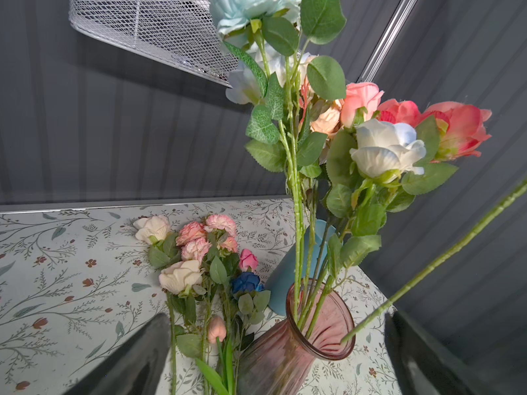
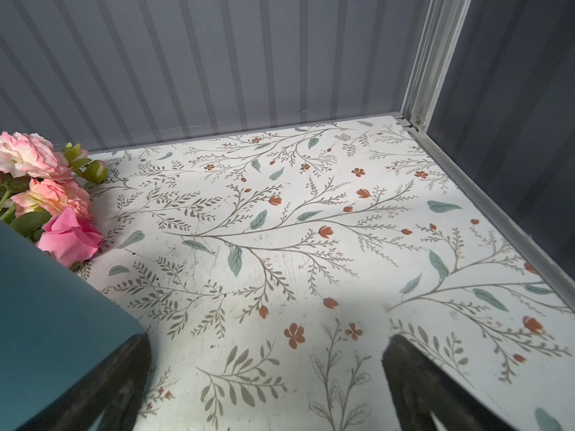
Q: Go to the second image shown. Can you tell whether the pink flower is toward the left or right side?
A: Left.
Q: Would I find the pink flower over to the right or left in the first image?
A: Right.
